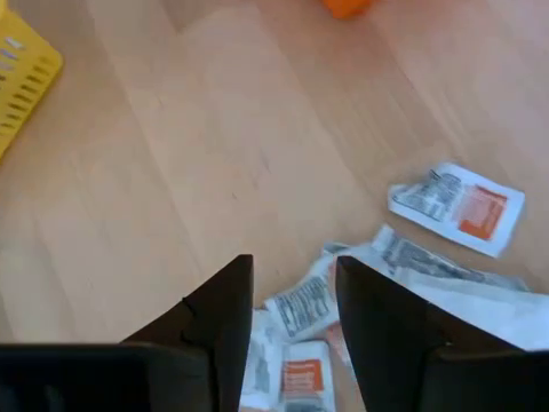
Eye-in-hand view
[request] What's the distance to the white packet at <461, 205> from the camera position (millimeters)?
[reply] 168 mm.
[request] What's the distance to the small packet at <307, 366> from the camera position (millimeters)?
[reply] 179 mm.
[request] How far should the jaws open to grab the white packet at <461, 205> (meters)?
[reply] 0.031 m.
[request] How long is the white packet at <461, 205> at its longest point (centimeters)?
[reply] 4.8 cm.
